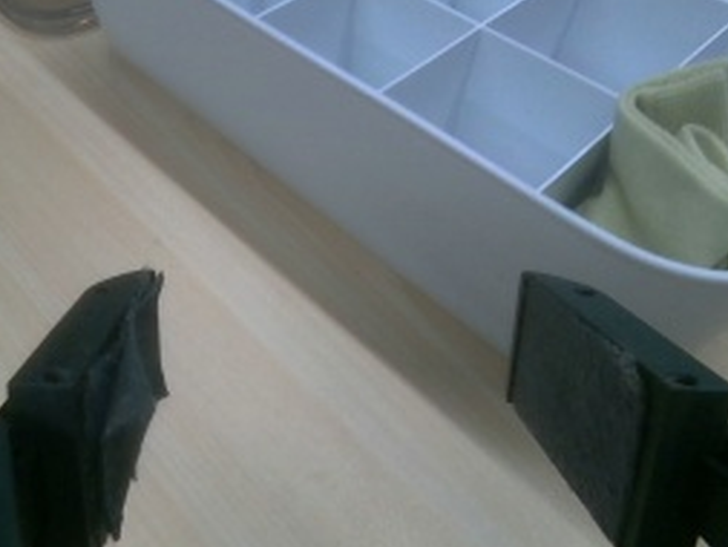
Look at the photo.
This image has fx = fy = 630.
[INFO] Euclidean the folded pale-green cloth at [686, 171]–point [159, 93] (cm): 22.2
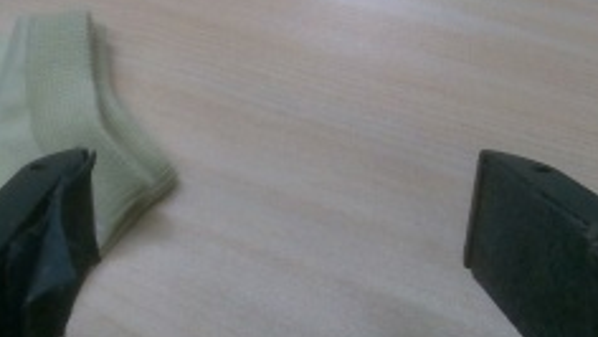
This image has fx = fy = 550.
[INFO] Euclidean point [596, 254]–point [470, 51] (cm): 11.2
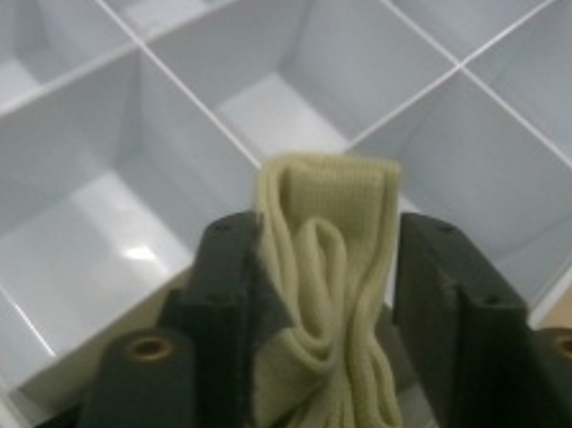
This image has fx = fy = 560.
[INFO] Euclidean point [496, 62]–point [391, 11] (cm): 5.5
